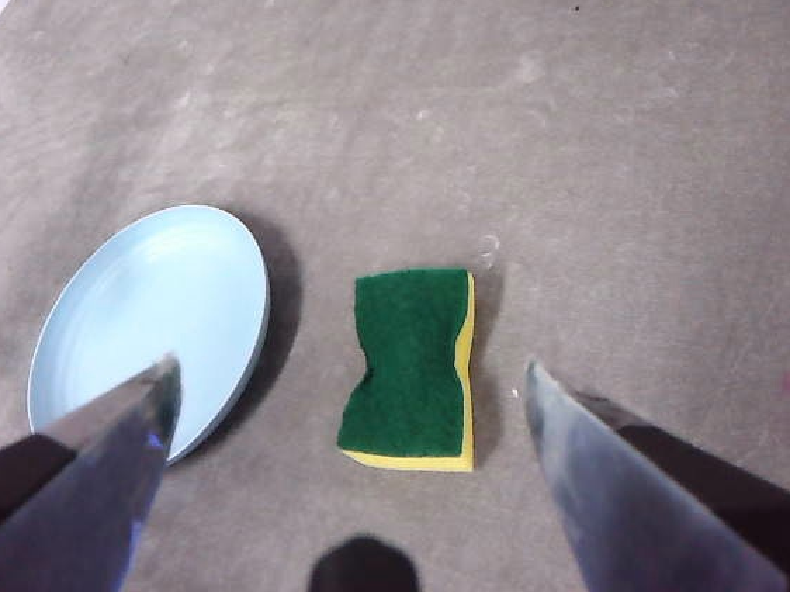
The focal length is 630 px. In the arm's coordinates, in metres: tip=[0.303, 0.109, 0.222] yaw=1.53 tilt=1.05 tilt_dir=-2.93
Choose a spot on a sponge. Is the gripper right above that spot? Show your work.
Sponge: pixel (406, 415)
Where the gripper would land: (533, 557)
Error right in the picture ~ -0.047 m
Error up in the picture ~ 0.061 m
Picture right, in the arm's axes = (cos(yaw), sin(yaw)) = (cos(1.53), sin(1.53)) = (0.041, 0.999)
Picture up, in the arm's axes = (-sin(yaw), cos(yaw)) = (-0.999, 0.041)
Move = error right * picture right + error up * picture up = -0.047 * (0.041, 0.999) + 0.061 * (-0.999, 0.041) = (-0.063, -0.044) m
New position = tip + move = (0.303, 0.109) + (-0.063, -0.044) = (0.240, 0.065) m
Length of the move = sqrt((-0.063)**2 + (-0.044)**2) = 0.077 m
Lined up (within 0.02 m)? 0.077 >= 0.02, so no
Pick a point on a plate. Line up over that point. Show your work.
Plate: pixel (176, 283)
Where the gripper would land: (533, 557)
Error right in the picture ~ -0.230 m
Error up in the picture ~ 0.200 m
Picture right, in the arm's axes = (cos(yaw), sin(yaw)) = (cos(1.53), sin(1.53)) = (0.041, 0.999)
Picture up, in the arm's axes = (-sin(yaw), cos(yaw)) = (-0.999, 0.041)
Move = error right * picture right + error up * picture up = -0.230 * (0.041, 0.999) + 0.200 * (-0.999, 0.041) = (-0.209, -0.222) m
New position = tip + move = (0.303, 0.109) + (-0.209, -0.222) = (0.094, -0.113) m
Length of the move = sqrt((-0.209)**2 + (-0.222)**2) = 0.305 m
Lined up before moving (within 0.02 m)? 0.305 >= 0.02, so no
